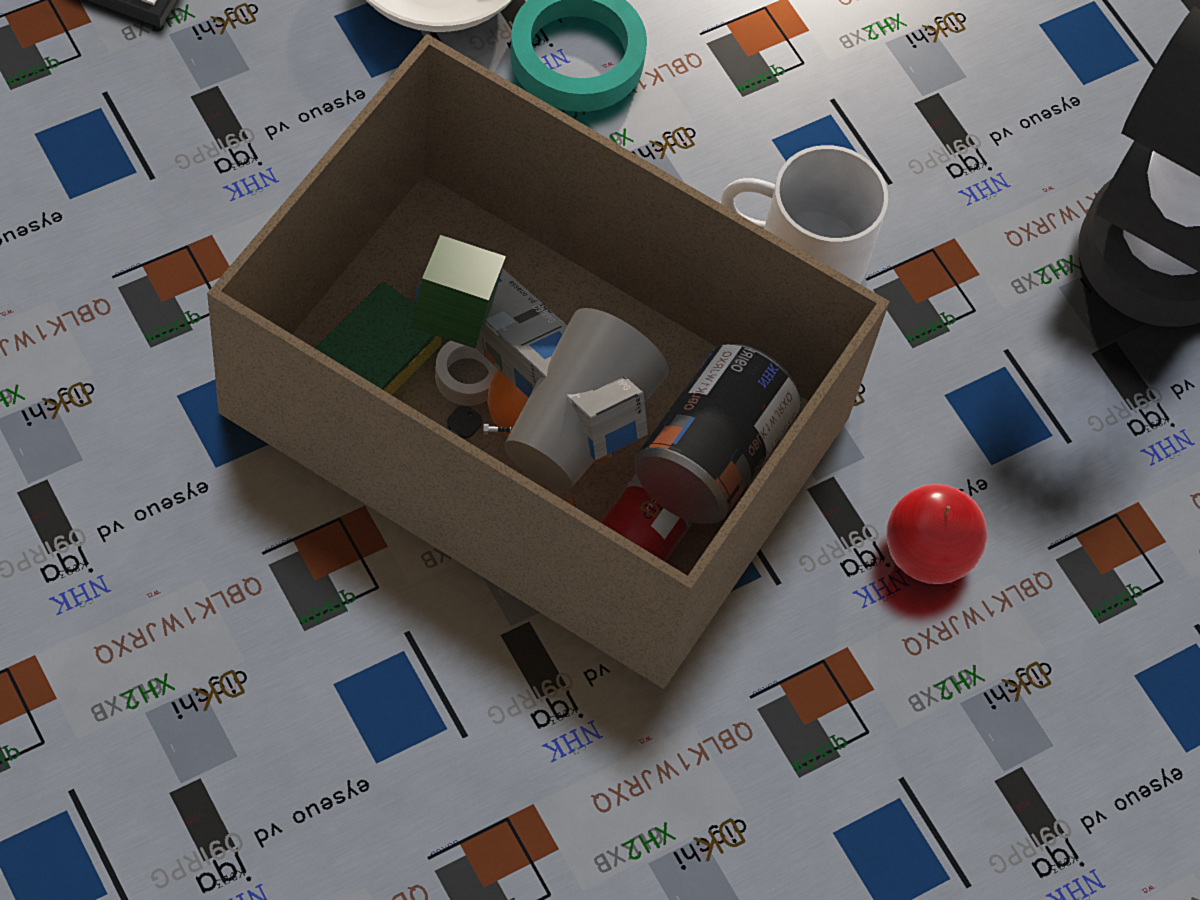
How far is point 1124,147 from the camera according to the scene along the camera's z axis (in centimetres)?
209.9

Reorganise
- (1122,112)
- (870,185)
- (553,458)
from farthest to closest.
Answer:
(1122,112) → (870,185) → (553,458)

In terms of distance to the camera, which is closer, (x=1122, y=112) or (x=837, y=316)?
(x=837, y=316)

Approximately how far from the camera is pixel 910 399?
1.979 m

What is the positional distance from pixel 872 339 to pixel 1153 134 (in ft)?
0.768

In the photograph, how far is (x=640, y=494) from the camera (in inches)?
73.40

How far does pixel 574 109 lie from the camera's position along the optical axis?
2070 mm

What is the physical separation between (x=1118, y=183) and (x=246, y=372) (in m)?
0.645

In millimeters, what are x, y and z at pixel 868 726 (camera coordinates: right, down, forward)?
(187, 192, 1856)

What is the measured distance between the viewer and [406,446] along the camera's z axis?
178.6 cm

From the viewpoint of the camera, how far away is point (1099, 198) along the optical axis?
6.669 feet

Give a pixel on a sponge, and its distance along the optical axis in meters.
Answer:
(380, 340), 1.929 meters

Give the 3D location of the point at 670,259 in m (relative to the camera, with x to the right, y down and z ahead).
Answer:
(0.051, -0.137, 1.924)

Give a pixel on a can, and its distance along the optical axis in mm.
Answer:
(717, 433), 1805 mm

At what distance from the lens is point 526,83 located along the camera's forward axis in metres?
2.070

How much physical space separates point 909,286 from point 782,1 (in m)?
0.276

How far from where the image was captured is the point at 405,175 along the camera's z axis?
6.540ft

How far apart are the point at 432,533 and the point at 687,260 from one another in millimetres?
268

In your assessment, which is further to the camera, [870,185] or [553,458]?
[870,185]
